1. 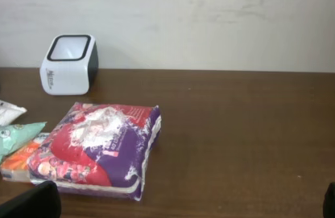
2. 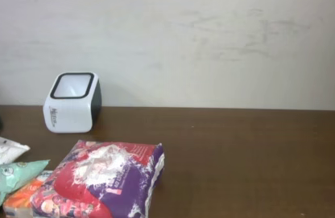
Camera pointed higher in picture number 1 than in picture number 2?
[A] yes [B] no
B
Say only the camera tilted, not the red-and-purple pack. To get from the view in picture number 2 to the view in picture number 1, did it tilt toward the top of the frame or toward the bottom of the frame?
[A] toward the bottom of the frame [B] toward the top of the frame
A
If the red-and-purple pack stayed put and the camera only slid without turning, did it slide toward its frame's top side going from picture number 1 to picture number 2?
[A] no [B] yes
B
